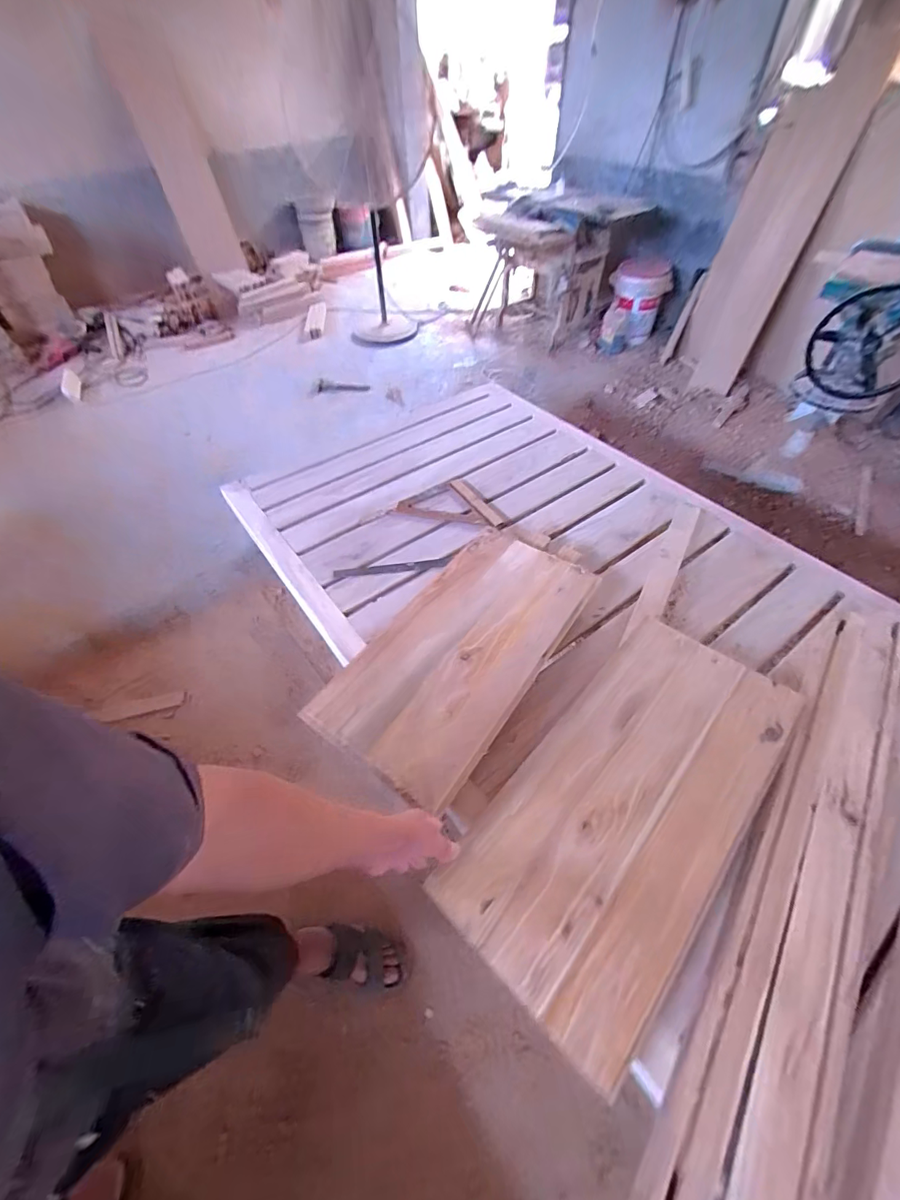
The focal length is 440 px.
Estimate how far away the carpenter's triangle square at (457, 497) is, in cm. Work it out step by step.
Edges: (393, 507), (508, 521)
True span ~ 31.4 cm
Span in pixels = sqrt((508 - 393)**2 + (521 - 507)**2) = 116 px
Distance from the camera = focal length * true span / span in pixels = 440 * 31.4 / 116 = 119.1 cm
